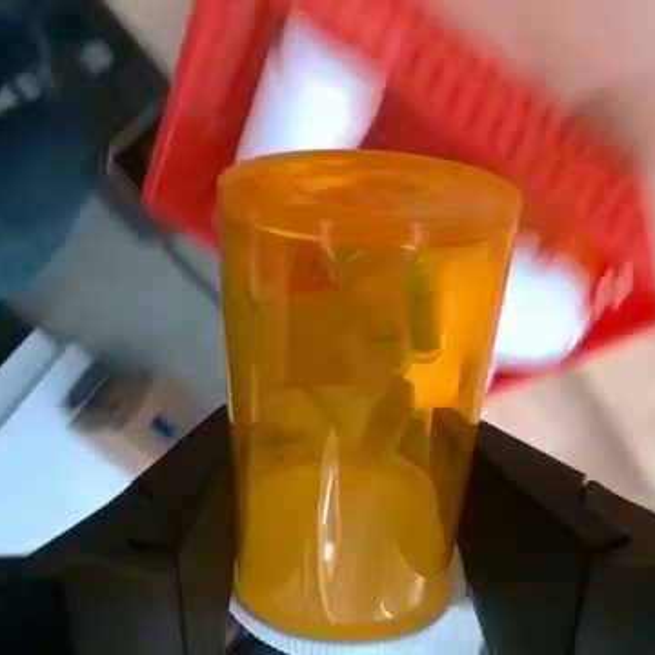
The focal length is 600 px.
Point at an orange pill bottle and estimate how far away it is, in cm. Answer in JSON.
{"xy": [364, 379], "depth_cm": 7.6}
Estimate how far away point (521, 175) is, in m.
0.16
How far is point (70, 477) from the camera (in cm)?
307.3
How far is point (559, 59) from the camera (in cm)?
17.8
